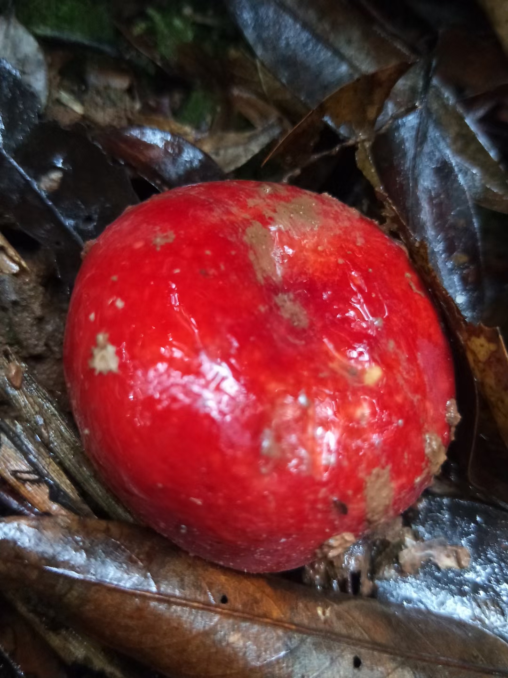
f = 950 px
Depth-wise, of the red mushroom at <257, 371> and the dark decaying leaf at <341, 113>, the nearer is the red mushroom.
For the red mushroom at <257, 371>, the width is 5.7cm.
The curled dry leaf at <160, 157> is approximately 1.0cm in width.
